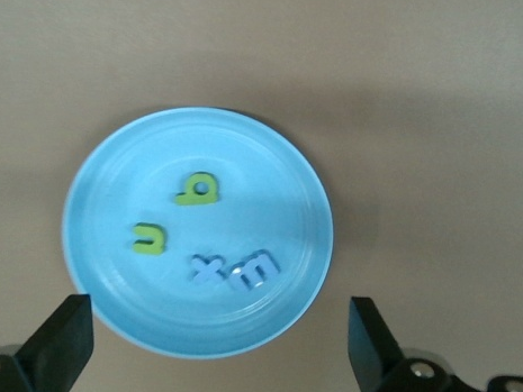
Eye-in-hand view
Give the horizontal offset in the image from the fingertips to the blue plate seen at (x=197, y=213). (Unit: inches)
I'd say 1.2 in to the left.
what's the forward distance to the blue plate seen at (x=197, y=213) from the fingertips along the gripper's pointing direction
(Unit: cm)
17.9 cm in the pointing direction.
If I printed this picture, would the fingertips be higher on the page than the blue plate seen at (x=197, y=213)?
No.
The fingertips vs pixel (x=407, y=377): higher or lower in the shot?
The fingertips are higher in the shot.
